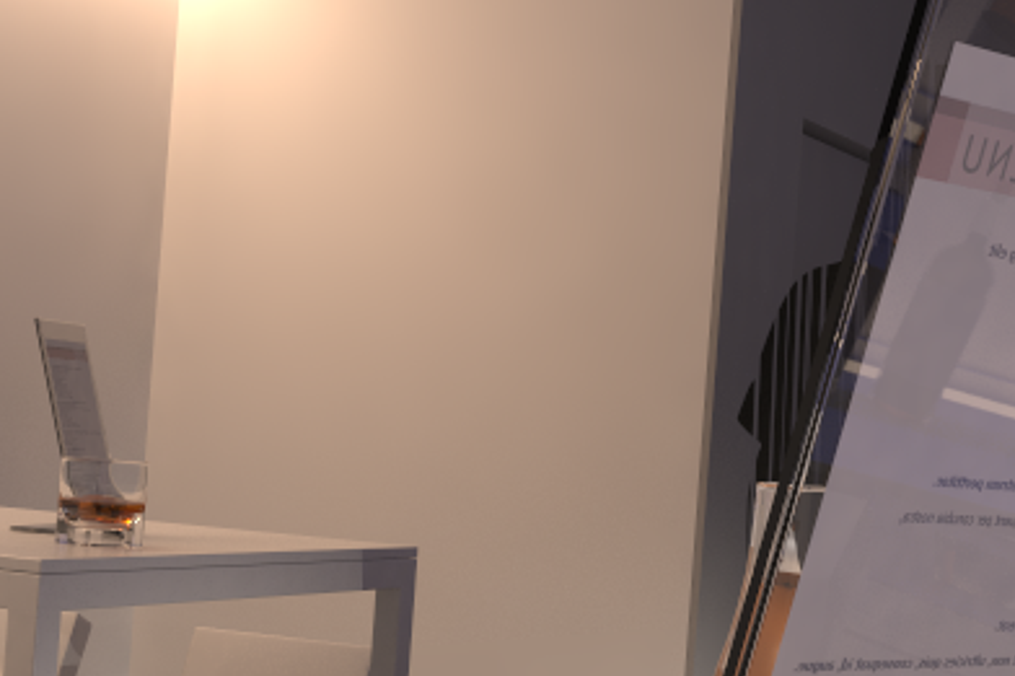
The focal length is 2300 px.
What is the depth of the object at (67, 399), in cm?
363.1
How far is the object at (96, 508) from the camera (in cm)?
336.7
